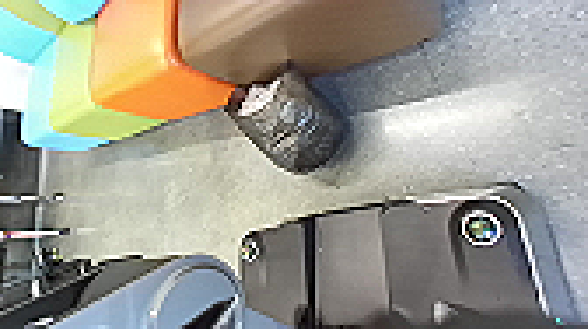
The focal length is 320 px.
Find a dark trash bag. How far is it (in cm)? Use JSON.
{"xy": [288, 120], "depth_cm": 81.2}
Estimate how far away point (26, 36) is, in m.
1.639
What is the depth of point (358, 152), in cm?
96.1
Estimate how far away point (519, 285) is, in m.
0.458
